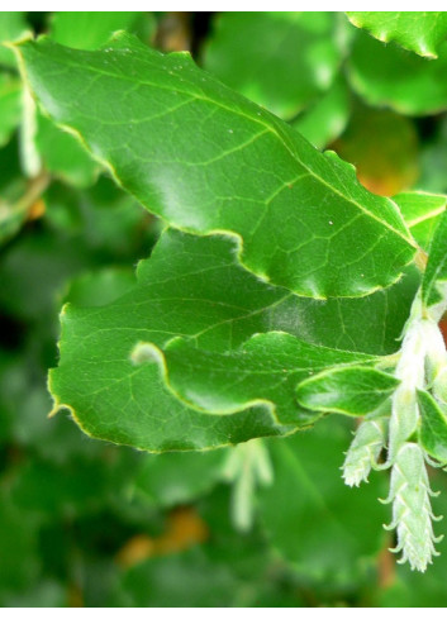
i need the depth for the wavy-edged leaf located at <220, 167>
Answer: 203mm
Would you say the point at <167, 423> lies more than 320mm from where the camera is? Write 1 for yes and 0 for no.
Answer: 0
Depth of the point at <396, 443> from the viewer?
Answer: 204mm
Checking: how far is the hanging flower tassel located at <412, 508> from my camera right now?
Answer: 201mm
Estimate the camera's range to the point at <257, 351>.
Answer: 208mm
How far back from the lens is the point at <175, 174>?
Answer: 200mm
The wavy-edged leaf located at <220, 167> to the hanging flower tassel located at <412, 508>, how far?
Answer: 59mm
